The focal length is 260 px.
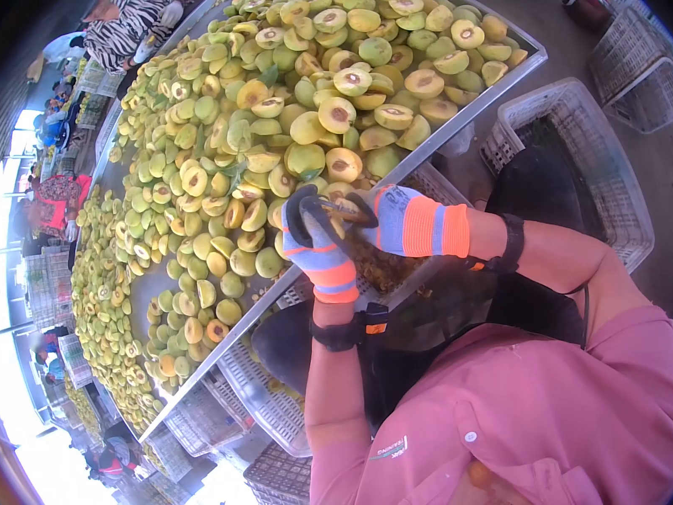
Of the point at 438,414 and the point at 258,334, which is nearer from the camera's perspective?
the point at 438,414

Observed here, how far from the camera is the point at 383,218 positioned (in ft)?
0.90

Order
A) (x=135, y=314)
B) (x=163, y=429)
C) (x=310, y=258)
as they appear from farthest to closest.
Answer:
(x=163, y=429) → (x=135, y=314) → (x=310, y=258)

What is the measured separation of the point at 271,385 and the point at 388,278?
0.57 m

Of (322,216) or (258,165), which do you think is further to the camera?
(258,165)

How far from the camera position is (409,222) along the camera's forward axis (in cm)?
25.8

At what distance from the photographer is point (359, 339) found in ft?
1.10

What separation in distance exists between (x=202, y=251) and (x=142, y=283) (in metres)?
0.40

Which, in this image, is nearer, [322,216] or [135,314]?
[322,216]

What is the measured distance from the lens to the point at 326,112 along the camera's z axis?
0.34 metres

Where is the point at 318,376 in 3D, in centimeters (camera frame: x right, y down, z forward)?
(-2.7, 17.0, 32.7)

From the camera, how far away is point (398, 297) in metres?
0.56

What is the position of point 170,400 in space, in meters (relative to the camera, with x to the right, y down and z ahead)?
(-0.573, 0.486, 0.636)

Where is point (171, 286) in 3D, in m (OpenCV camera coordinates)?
(-0.503, 0.095, 0.667)

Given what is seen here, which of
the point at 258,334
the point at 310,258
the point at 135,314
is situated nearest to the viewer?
the point at 310,258

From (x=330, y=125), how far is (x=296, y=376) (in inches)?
15.25

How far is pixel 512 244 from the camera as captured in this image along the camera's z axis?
0.740ft

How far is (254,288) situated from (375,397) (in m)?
0.32

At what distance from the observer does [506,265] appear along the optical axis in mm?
244

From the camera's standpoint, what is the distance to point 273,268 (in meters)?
0.47

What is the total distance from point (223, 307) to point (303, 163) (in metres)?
0.34

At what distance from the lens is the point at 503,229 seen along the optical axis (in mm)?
230

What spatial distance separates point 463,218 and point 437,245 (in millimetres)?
40
